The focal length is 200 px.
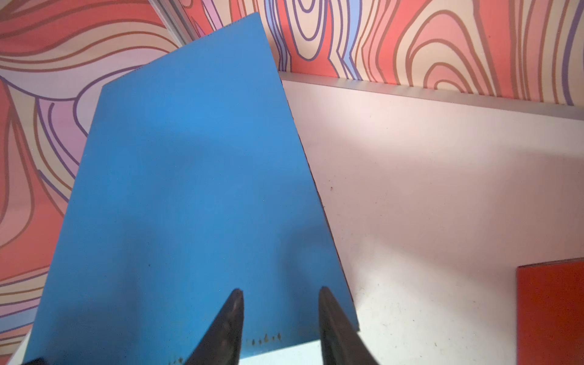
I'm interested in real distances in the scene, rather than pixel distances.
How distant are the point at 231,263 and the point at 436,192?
238 mm

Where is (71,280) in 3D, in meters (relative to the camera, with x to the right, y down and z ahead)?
(-0.178, 0.077, 0.171)

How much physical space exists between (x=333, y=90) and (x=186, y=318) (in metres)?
0.34

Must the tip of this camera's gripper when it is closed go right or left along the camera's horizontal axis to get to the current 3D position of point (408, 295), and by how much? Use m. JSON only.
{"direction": "right", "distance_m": 0.124}

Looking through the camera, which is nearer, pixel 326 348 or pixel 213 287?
pixel 326 348

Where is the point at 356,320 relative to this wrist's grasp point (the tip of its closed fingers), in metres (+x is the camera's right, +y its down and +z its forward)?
(0.039, 0.017, 0.013)

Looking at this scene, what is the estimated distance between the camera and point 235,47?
22.3cm

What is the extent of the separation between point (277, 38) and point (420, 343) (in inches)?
16.92

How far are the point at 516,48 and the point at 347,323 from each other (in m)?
0.34

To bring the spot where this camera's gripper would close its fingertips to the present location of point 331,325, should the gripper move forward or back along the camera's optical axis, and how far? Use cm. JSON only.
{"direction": "back", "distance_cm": 2.4}

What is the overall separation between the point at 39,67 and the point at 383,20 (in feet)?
1.60

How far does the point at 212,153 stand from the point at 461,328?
264 mm

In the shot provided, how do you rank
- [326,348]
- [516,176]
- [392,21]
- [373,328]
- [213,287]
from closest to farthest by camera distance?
[326,348], [213,287], [373,328], [516,176], [392,21]

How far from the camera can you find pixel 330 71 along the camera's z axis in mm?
360

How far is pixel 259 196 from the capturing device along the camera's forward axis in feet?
0.49

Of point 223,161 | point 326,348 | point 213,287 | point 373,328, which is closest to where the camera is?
point 326,348

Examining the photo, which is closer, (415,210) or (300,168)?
(300,168)

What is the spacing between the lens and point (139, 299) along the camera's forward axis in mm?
148

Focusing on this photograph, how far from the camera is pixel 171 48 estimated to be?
444mm

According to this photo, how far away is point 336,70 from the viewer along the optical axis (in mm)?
353

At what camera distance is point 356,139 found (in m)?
0.29

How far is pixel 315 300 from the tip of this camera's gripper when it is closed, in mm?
30

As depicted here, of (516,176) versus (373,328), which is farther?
(516,176)

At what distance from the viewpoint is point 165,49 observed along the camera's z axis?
17.15 inches

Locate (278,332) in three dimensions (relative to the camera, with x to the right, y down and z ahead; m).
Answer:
(-0.002, 0.079, 0.115)

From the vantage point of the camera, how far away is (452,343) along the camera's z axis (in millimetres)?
180

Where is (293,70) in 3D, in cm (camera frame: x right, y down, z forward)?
(2.0, -20.1, 39.3)
